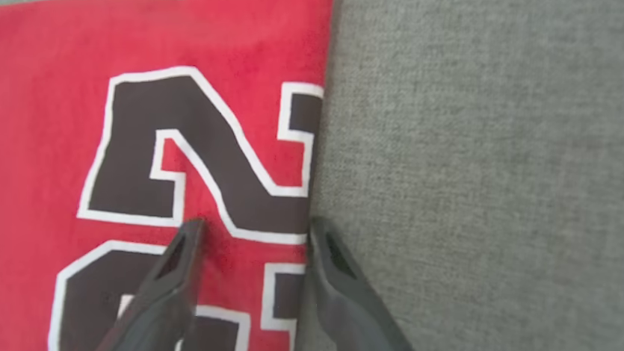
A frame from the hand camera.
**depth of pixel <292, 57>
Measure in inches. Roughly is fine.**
4 in or so.

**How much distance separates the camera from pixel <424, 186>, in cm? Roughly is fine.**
Close to 9 cm.

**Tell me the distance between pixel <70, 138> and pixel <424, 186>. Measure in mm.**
Approximately 125 mm.

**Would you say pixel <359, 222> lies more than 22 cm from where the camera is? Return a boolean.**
false

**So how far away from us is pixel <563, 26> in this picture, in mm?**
Roughly 89 mm from the viewpoint.

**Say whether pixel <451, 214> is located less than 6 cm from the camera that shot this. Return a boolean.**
false

